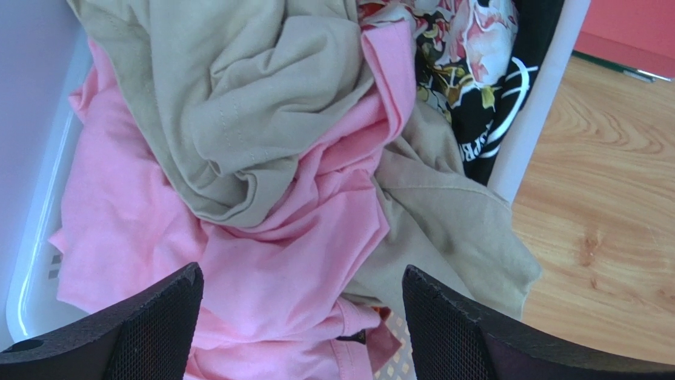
(1) The cloth at [237, 70] is how far from the camera?
A: 199 millimetres B: 412 millimetres
Solution: A
(2) Tell me whether the cloth at [237, 70] is left or right of the end effector.
A: left B: right
Solution: A
